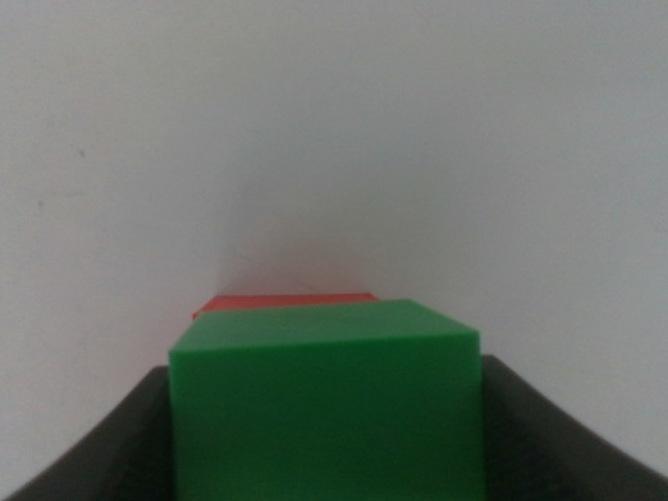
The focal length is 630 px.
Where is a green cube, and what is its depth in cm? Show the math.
Pixel: (326, 395)
Edges: (171, 400), (480, 400)
Size in pixels = 480 - 171 = 309 px
Physical size ≈ 5.0 cm
Depth = focal length · physical size / size in pixels = 630 · 5.0 / 309 = 10.2 cm
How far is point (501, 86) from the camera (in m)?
0.203
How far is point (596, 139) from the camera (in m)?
0.205
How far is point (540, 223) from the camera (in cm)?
20.3
